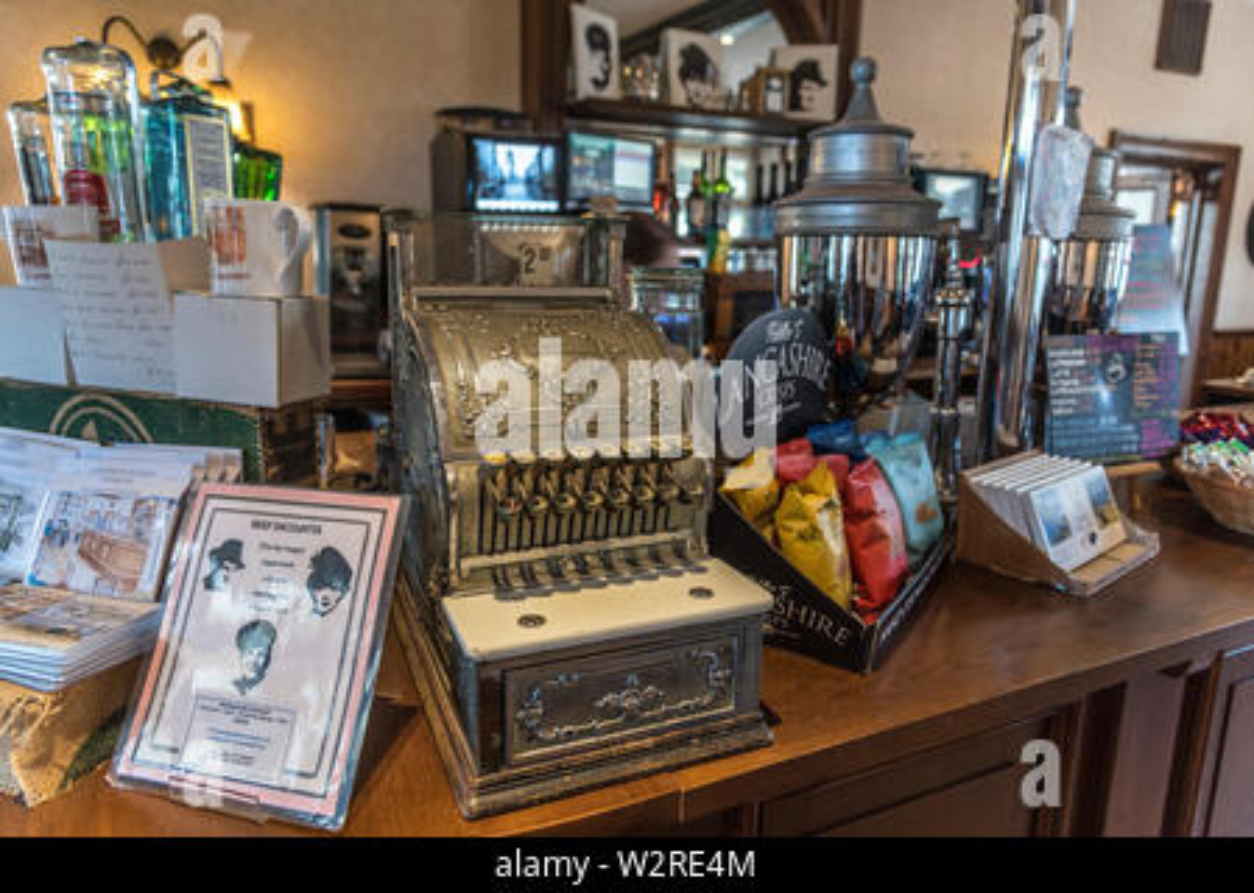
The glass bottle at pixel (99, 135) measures 87 millimeters across.
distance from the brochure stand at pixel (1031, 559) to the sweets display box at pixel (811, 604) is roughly 351 millimeters
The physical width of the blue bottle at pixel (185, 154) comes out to 94 millimeters.
